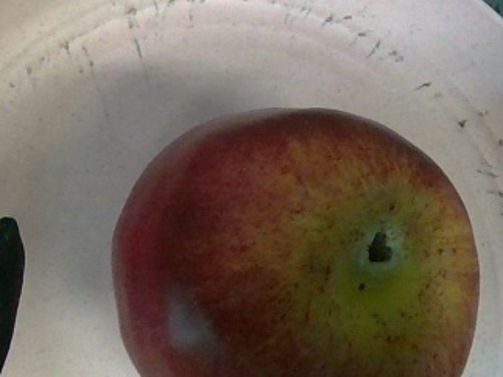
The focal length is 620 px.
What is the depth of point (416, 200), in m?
0.119
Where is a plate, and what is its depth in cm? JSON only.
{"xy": [144, 24], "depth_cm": 19.9}
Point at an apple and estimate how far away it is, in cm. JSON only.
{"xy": [296, 257], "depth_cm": 10.9}
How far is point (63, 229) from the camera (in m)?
0.174
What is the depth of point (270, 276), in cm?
10.8
